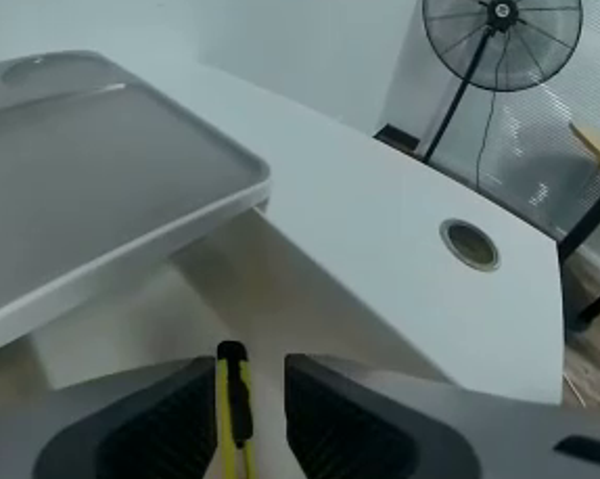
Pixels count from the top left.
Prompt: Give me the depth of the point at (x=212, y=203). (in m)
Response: I'd say 0.133 m.

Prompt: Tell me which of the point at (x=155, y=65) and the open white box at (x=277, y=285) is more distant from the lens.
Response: I'd go with the point at (x=155, y=65).

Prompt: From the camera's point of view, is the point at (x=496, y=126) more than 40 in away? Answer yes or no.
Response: Yes.

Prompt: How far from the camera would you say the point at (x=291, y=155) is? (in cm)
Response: Close to 33.5 cm.

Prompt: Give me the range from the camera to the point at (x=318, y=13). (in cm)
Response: I'd say 71.0 cm.

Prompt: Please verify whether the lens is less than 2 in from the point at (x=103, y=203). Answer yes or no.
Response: No.

